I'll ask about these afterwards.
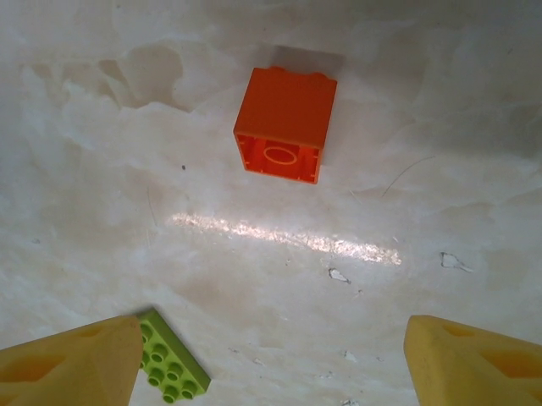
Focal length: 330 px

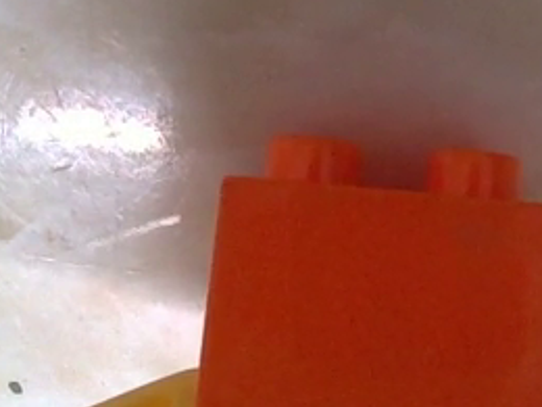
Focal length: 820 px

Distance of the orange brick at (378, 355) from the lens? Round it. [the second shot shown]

Roughly 0.07 meters

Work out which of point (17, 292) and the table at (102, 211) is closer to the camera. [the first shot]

The table at (102, 211)

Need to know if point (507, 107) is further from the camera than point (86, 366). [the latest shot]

No

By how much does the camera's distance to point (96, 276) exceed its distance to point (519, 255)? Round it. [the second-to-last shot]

Roughly 0.06 meters

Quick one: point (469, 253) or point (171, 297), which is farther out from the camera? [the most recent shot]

Point (171, 297)

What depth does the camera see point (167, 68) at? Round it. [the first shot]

Roughly 0.14 meters

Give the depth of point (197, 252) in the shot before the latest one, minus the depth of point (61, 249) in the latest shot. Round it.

0.07 meters

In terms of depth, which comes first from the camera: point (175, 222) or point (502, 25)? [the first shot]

Point (502, 25)

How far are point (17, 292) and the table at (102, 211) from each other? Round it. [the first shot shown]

Roughly 0.11 meters

